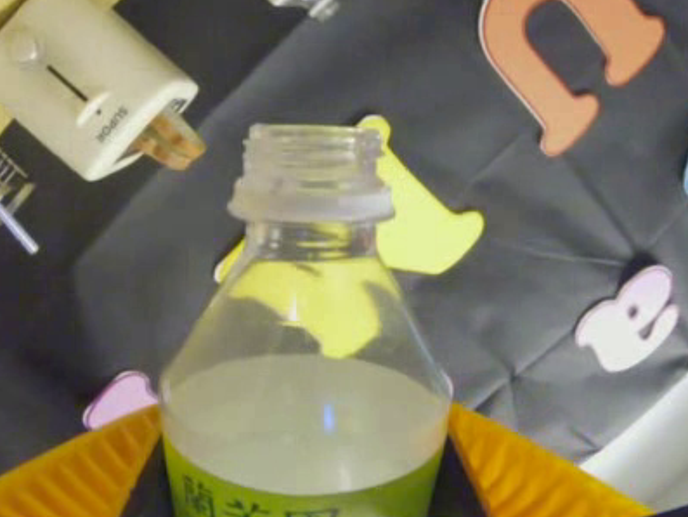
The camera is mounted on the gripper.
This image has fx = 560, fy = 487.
(1) Is pixel x=160, y=203 or is pixel x=352, y=472 the farther one from the camera? Tell me briefly.
Solution: Looks like pixel x=160, y=203.
(2) Is pixel x=174, y=245 or is pixel x=354, y=160 the farther one from the camera? Tell me briefly.
Solution: Looks like pixel x=174, y=245.
(3) Is pixel x=298, y=464 or is pixel x=595, y=280 the farther one from the camera? Tell me briefly.
Solution: Looks like pixel x=595, y=280.
(4) How far do you reckon pixel x=298, y=464 is from pixel x=352, y=472? Tell me briefly.
Solution: Best guess: 0.010 meters.
